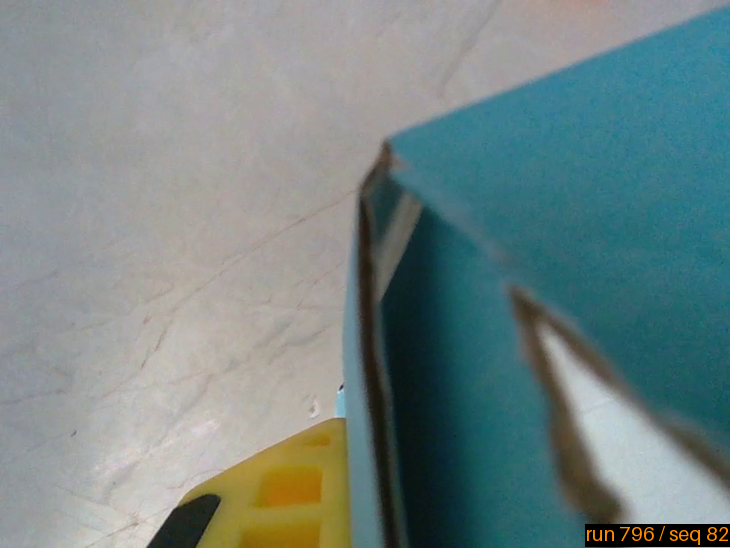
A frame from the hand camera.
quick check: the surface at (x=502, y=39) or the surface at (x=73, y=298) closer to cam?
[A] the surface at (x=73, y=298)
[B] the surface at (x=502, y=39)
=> A
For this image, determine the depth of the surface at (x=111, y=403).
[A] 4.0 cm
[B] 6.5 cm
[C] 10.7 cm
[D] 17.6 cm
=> D
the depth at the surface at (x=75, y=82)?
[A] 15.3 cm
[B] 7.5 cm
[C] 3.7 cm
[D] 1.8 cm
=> A
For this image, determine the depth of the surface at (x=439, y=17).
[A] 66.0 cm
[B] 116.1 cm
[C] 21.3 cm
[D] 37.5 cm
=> C
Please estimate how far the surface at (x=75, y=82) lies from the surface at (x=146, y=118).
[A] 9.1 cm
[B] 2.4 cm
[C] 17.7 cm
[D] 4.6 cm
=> B
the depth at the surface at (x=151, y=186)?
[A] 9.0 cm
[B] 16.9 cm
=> B
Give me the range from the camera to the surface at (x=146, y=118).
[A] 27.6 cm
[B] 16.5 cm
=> B
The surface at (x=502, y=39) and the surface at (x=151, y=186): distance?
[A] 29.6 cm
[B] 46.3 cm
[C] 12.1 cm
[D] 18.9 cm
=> D
